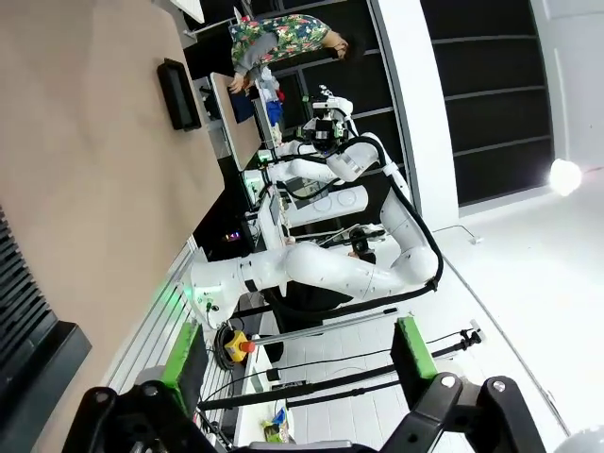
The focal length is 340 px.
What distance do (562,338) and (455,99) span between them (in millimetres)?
3590

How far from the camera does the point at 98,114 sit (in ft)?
1.432

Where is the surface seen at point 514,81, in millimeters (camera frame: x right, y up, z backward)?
(3383, 2377, -4299)

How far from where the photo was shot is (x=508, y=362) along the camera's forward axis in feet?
7.813

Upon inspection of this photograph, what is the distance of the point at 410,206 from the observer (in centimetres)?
98.0

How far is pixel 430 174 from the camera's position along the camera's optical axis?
15.271 ft

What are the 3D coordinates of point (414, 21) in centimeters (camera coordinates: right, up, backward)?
(154.0, 285.4, -384.6)

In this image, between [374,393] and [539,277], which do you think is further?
[539,277]

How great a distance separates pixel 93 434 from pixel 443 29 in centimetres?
537.3

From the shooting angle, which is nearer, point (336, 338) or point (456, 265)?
point (336, 338)

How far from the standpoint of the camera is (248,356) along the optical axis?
113.9 cm

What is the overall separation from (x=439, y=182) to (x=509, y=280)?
6.244ft

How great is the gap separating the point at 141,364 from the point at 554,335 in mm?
3255

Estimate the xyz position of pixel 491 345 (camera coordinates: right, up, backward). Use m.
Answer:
(1.710, -1.027, -2.631)

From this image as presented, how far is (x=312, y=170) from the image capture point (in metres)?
1.993

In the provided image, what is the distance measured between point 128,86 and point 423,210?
481.4 centimetres

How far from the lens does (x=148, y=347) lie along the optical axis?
0.671 metres

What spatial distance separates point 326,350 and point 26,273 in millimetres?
3388

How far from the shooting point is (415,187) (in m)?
4.804

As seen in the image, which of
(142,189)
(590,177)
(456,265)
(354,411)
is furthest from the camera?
(590,177)

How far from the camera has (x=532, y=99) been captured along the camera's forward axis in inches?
173.17

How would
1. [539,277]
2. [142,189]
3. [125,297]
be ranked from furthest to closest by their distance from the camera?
[539,277]
[142,189]
[125,297]

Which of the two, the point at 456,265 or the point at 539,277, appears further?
the point at 456,265
